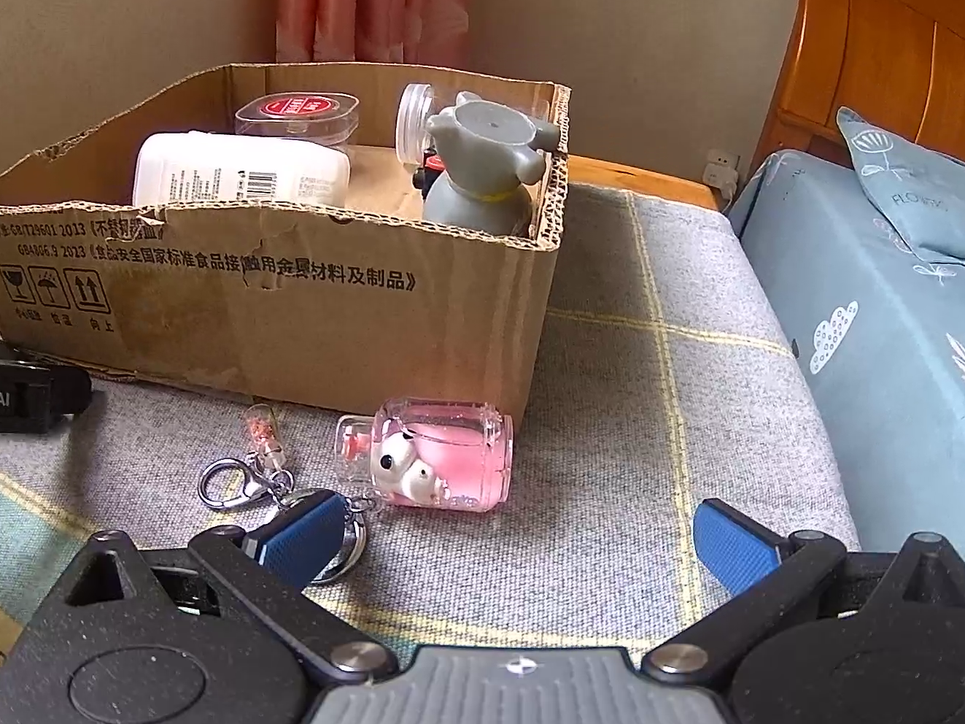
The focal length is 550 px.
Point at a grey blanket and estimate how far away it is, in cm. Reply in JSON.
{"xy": [670, 395], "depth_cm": 21.9}
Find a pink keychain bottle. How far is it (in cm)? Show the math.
Pixel: (427, 454)
Opposite edges: (419, 506), (427, 400)
Span in pixels = sqrt((427 - 419)^2 + (506 - 400)^2) = 106 px
Physical span: about 3.1 cm
Depth = focal length * physical span / span in pixels = 550 * 3.1 / 106 = 16.1 cm
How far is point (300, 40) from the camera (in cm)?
56.8
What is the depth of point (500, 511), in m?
0.17
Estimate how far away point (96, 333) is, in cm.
16.2
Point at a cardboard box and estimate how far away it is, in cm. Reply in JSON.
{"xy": [338, 309], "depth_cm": 15.0}
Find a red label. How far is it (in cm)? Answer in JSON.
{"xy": [302, 105], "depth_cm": 28.8}
